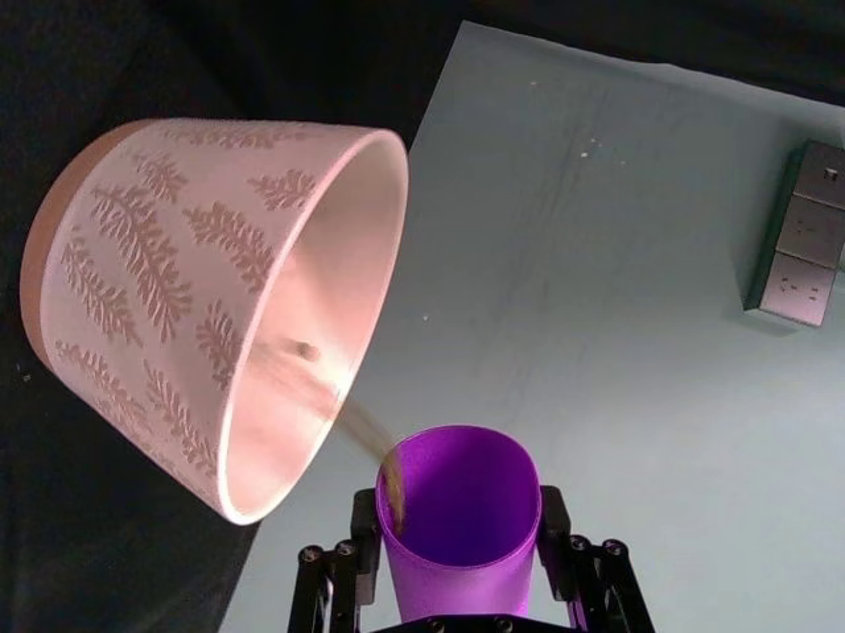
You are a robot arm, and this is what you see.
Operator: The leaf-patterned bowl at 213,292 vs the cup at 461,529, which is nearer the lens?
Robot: leaf-patterned bowl
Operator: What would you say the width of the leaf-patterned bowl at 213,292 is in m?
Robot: 0.134
